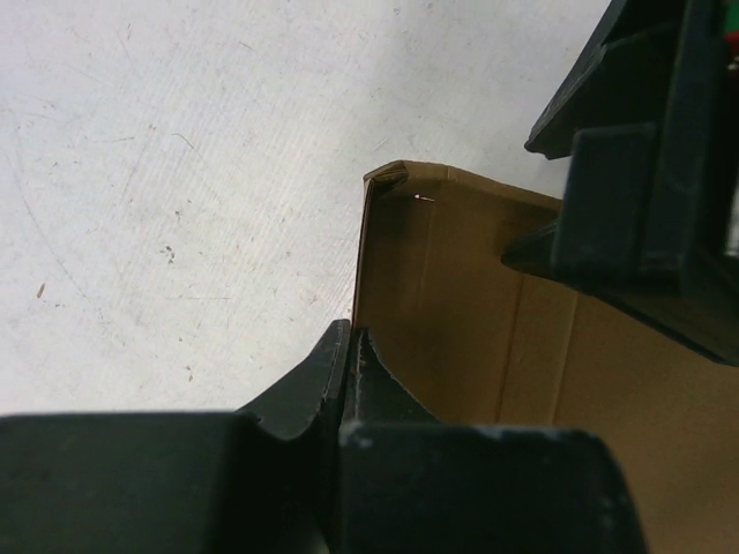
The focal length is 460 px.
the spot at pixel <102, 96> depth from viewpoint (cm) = 29.1
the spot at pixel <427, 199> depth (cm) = 16.8
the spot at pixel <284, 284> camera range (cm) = 27.2
